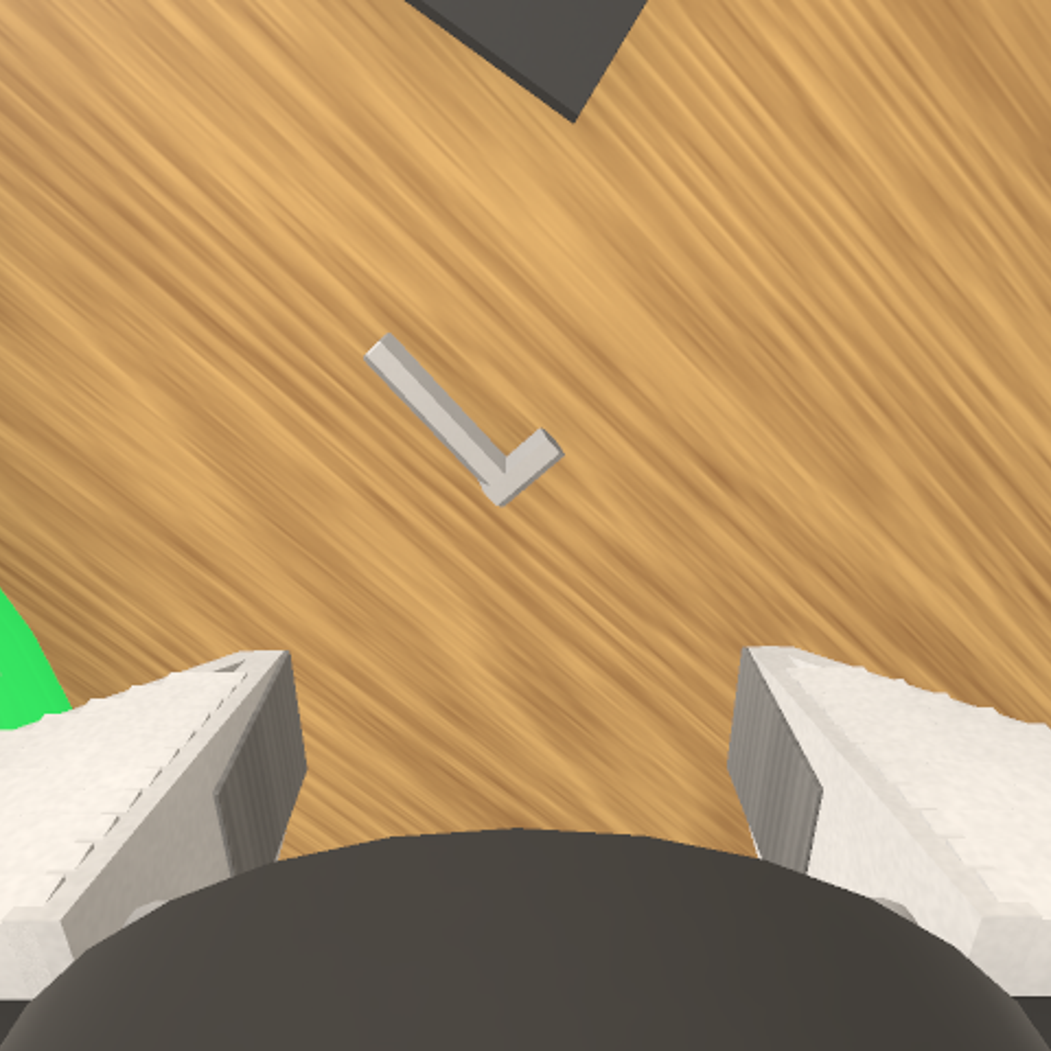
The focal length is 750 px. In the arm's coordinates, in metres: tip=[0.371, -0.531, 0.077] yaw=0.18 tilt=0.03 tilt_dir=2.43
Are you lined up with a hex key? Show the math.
Hex key: pixel (460, 428)
Spot straight below the gripper: (520, 515)
Offset right in the image ≈ -0.011 m
Offset up in the image ≈ 0.019 m
Image right, in the arm's axes = (cos(yaw), sin(yaw)) = (cos(0.18), sin(0.18)) = (0.984, 0.179)
Image up, in the arm's axes = (-sin(yaw), cos(yaw)) = (-0.179, 0.984)
Move = offset right × image right + offset up × image up = -0.011 × (0.984, 0.179) + 0.019 × (-0.179, 0.984) = (-0.014, 0.017) m
Goal = tip + move = (0.371, -0.531) + (-0.014, 0.017) = (0.357, -0.514) m
Distance to move = √((-0.014)² + 0.017²) = 0.022 m
Lined up (within 0.02 m)? 0.022 ≥ 0.02, so no
